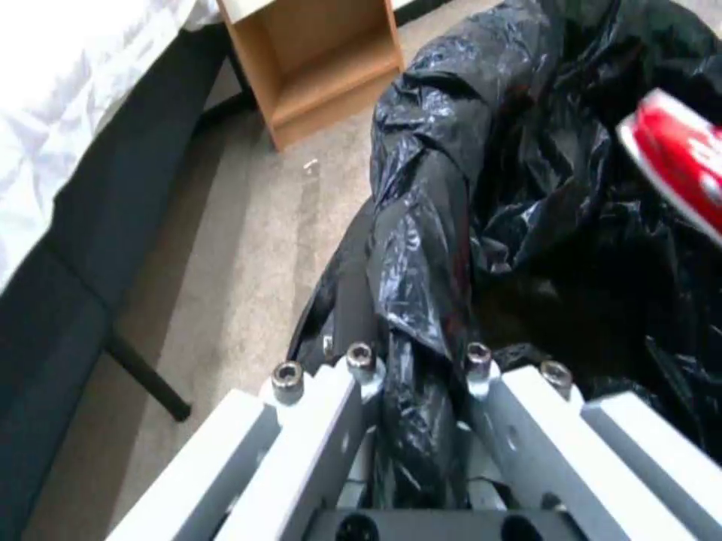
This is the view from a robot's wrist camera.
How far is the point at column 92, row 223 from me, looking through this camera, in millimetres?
About 497 mm from the camera.
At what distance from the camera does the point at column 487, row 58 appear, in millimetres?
Looks like 136 mm.
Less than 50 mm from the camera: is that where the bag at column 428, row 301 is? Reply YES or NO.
NO
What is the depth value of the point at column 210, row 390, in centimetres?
The depth is 63.7 cm.
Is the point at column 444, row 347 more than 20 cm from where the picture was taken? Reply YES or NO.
NO
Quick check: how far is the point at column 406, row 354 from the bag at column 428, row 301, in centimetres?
It's about 1.2 cm.
